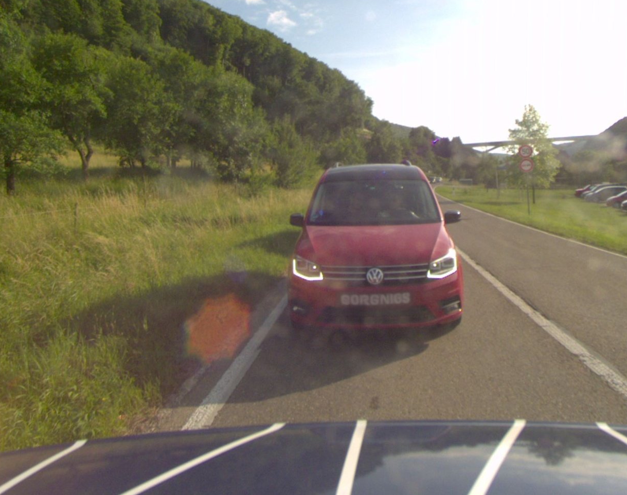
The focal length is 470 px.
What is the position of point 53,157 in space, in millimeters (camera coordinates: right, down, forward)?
(-10700, -3876, 20488)

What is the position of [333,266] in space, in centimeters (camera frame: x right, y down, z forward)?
(21, 16, 443)

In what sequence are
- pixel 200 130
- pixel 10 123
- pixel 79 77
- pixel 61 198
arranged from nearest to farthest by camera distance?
pixel 10 123
pixel 61 198
pixel 79 77
pixel 200 130

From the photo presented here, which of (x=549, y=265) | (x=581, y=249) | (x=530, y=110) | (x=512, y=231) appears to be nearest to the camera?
(x=549, y=265)

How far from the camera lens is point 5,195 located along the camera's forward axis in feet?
65.8

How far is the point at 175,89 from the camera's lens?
2766 cm

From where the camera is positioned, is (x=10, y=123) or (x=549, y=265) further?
(x=10, y=123)

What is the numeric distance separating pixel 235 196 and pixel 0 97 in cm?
997

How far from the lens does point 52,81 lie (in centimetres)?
2157

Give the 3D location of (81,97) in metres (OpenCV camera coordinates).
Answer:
(-9.60, -6.32, 20.13)

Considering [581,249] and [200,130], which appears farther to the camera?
[200,130]

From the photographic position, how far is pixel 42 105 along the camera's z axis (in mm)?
20109

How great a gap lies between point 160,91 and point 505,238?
70.6 ft

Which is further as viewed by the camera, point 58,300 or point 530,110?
point 530,110

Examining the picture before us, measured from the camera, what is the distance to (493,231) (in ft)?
46.5

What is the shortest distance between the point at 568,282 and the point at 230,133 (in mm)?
19539

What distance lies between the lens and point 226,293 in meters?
6.68

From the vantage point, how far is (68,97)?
19.9m

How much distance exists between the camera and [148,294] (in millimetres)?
7809

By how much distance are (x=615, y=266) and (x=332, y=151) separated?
54.3 metres

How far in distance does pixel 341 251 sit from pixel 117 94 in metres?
23.3

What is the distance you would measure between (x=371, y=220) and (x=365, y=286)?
2.85 metres

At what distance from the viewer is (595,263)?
8539 millimetres
